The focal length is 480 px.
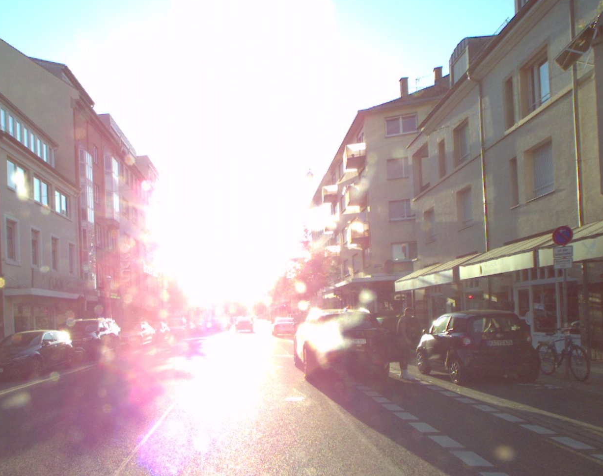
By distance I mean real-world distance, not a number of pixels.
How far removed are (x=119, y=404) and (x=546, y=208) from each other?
14074 millimetres

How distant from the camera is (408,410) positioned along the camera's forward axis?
7611 millimetres

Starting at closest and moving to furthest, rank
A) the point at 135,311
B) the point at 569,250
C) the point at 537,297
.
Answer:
the point at 569,250 < the point at 537,297 < the point at 135,311

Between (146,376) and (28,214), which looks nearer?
(146,376)

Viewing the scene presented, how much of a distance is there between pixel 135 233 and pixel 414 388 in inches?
1520

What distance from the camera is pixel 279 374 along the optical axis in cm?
1199

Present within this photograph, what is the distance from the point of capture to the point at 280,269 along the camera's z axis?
2349 inches

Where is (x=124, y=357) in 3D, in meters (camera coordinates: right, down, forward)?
(-7.71, 5.02, 19.19)

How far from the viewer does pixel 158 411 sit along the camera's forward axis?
23.3 feet

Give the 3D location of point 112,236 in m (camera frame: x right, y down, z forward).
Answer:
(-15.19, -0.26, 36.24)

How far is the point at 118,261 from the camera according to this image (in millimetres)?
36800

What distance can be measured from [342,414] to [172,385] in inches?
177

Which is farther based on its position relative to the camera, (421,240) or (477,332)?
(421,240)

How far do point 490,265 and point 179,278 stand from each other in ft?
87.7

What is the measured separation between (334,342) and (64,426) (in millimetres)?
6128

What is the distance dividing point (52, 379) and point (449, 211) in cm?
1837

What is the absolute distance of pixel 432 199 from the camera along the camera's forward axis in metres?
25.7

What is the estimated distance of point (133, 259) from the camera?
37349 mm

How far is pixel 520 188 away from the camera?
18019mm

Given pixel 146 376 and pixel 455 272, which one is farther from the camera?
pixel 455 272

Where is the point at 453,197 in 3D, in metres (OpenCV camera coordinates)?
(6.34, -1.60, 23.27)

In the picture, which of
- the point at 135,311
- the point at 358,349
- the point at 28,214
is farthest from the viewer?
the point at 135,311

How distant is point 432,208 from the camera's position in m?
26.2
